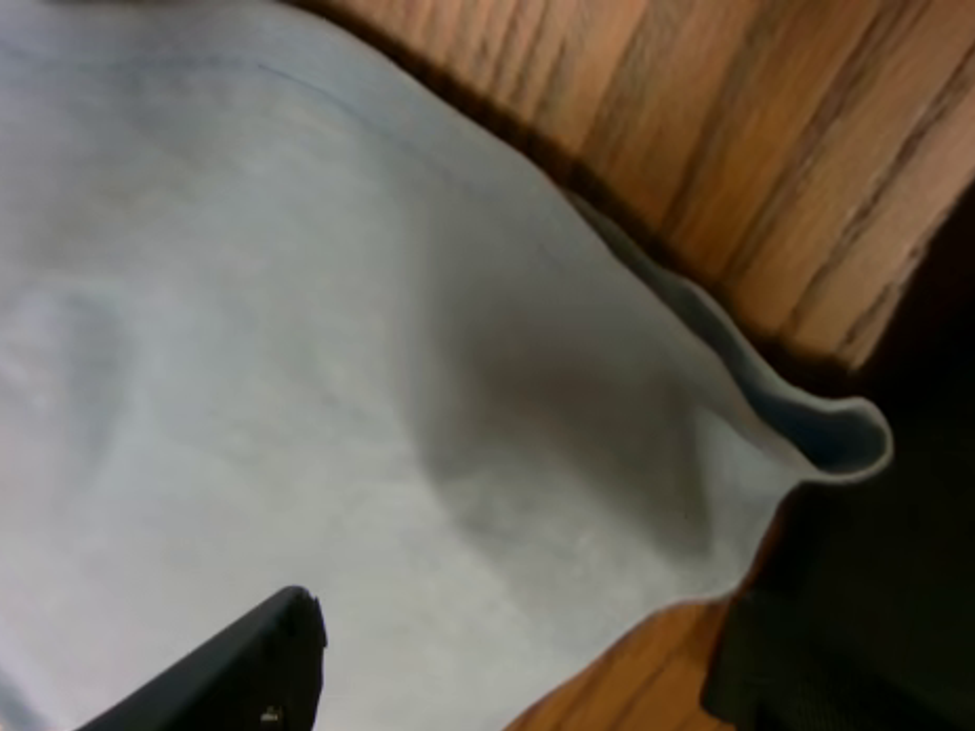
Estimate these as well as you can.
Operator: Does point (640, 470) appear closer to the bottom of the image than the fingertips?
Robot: No.
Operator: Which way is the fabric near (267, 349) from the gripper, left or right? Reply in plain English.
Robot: Hmm, left.
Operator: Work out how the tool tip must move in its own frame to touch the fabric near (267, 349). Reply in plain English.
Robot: The gripper should go 4.4 cm left, 2.6 cm up and 3.6 cm forward.
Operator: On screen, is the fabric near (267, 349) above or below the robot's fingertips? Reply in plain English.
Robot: The fabric near (267, 349) appears above the robot's fingertips in the picture.
